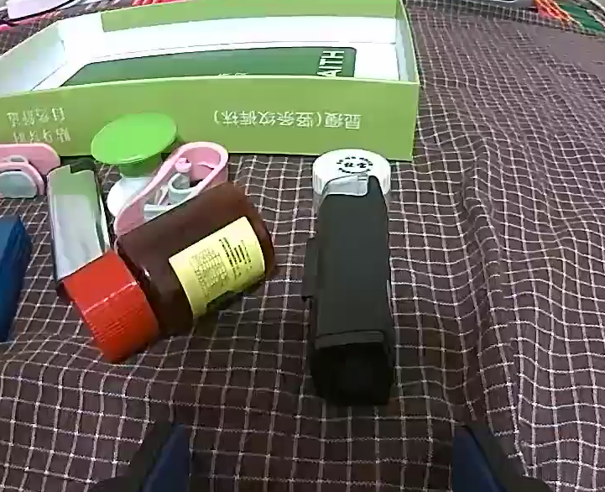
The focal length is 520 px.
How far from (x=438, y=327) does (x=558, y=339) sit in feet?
0.119

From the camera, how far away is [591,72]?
0.301 meters

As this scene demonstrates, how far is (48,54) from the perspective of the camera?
0.311m

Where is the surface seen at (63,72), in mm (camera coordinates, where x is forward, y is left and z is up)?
(317, 164, 123)

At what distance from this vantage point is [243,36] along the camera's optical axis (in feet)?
1.035

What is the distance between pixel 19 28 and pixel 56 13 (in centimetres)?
14.1

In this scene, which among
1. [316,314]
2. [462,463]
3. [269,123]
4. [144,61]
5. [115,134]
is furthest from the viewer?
[144,61]

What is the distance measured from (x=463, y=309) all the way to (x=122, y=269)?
0.315ft

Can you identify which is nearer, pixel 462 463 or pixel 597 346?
pixel 462 463

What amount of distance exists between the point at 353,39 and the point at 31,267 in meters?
0.235

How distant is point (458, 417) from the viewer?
119 mm

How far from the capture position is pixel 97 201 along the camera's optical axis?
0.612ft

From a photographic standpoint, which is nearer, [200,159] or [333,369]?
[333,369]

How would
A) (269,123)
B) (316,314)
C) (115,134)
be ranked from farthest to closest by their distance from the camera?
(269,123)
(115,134)
(316,314)

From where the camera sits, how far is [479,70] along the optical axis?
0.951 feet

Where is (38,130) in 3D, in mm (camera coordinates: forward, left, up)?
(212, 121, 56)

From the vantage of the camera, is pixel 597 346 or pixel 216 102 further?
pixel 216 102

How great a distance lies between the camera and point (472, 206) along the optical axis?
0.572 ft

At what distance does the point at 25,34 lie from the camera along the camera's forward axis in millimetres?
385

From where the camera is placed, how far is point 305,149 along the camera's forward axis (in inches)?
8.13

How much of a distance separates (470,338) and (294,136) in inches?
4.26

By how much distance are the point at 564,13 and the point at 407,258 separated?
0.442 metres

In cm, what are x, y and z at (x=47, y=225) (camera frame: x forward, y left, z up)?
(18.8, 10.1, 1.0)
